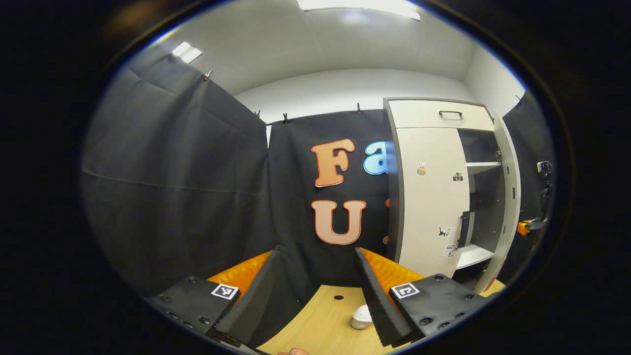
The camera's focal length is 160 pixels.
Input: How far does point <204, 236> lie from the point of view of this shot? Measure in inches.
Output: Around 18.6in.
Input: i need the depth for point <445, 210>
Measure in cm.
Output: Its depth is about 38.3cm.
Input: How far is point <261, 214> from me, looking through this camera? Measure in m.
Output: About 0.917m from the camera.
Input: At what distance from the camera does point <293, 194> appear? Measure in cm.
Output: Around 107.4cm.
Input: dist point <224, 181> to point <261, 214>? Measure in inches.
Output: It's about 14.3in.
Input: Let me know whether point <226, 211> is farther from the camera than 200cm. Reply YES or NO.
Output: NO
